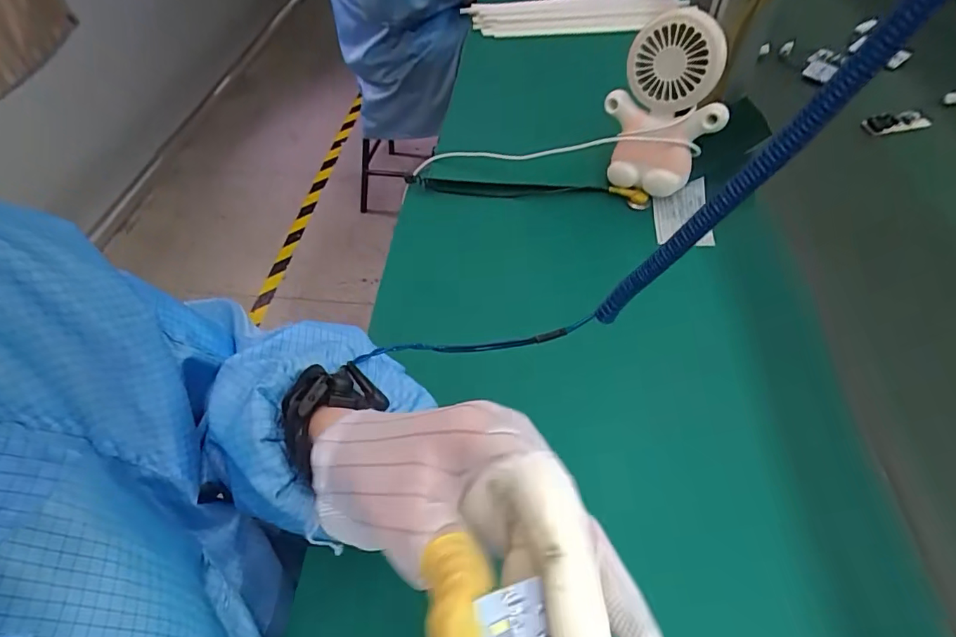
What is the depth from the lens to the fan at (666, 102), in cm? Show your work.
Opposite edges: (664, 12), (667, 197)
Real span across the line of sight ≈ 17.0 cm
Apparent span = sqrt((667 - 664)^2 + (197 - 12)^2) = 185 px
Focal length ≈ 490 px
Depth = focal length * real span / apparent span = 490 * 17.0 / 185 = 45.0 cm
